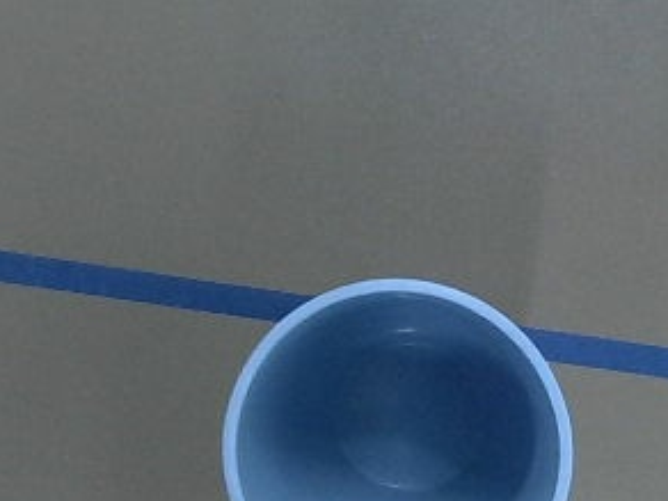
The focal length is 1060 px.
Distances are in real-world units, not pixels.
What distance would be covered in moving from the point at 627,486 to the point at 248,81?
0.182 metres

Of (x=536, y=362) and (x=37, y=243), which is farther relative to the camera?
(x=37, y=243)

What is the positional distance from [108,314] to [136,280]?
0.047 ft

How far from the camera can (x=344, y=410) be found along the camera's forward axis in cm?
34.3

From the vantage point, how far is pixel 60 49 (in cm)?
36.1

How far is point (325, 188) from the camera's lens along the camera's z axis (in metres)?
0.350

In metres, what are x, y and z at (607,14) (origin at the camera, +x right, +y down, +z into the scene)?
(0.090, -0.078, 0.345)

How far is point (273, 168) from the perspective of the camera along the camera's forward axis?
1.154ft

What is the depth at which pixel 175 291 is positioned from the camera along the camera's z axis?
35.2 centimetres

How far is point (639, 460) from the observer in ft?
1.096

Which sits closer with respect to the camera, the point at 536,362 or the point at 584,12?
the point at 536,362

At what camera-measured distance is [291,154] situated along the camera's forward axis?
0.352m

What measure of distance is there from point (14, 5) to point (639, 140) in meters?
0.207

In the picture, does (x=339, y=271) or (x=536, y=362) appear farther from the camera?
(x=339, y=271)

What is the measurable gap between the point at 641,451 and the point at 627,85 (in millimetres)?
121

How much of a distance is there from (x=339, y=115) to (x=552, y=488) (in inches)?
6.18

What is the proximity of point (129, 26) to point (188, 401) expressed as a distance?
0.404 ft

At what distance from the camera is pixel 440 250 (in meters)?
0.345

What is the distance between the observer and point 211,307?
35.0 centimetres

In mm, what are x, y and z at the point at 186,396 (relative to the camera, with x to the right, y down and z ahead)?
(-47, 48, 349)

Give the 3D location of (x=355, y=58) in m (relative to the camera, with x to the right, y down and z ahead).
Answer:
(0.008, -0.063, 0.352)
